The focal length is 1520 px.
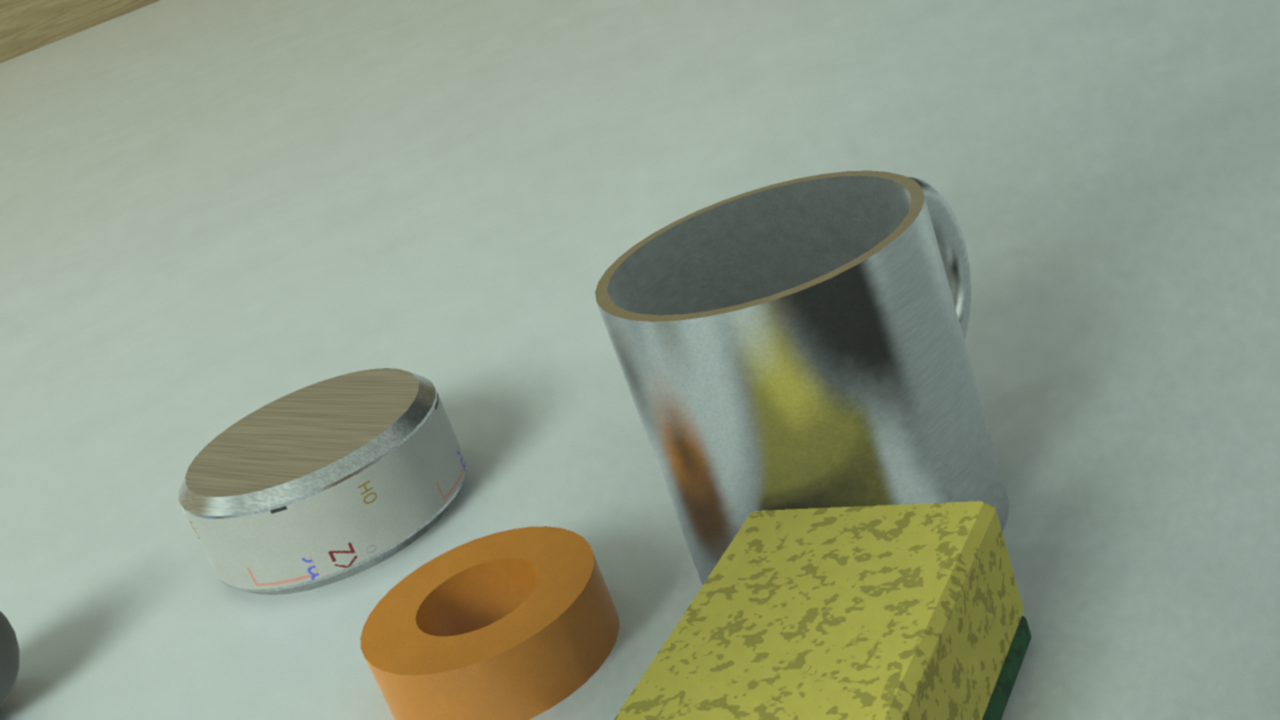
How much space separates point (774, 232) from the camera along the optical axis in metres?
0.39

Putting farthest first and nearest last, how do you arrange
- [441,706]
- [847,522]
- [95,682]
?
[95,682] > [441,706] > [847,522]

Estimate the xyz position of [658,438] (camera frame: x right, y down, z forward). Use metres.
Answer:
(0.004, 0.018, 0.348)

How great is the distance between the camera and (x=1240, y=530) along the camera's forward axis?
0.33m

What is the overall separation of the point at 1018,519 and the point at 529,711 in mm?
123

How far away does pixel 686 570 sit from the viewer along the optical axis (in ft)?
1.28

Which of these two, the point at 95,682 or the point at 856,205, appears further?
the point at 95,682

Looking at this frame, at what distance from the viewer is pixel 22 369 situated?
0.80 meters

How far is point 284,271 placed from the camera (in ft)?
2.63

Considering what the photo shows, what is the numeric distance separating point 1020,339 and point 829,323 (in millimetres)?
147

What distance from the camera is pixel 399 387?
18.81 inches

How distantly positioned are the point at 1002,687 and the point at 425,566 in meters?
0.16

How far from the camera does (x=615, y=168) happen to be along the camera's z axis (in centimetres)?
76.9

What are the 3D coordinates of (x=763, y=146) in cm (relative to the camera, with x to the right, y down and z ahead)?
(5.8, -10.0, 71.6)

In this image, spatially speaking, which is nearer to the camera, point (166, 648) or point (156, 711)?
point (156, 711)

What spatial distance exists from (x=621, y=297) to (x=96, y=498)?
0.31 metres

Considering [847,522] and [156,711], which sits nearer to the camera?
[847,522]

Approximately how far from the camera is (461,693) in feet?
1.14

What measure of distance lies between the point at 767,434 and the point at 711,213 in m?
0.08

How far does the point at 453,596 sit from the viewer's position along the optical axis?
388mm

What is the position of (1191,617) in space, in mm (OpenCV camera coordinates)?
(111, 52, 307)

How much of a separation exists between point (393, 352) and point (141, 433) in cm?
11.4

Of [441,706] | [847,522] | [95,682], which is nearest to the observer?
[847,522]
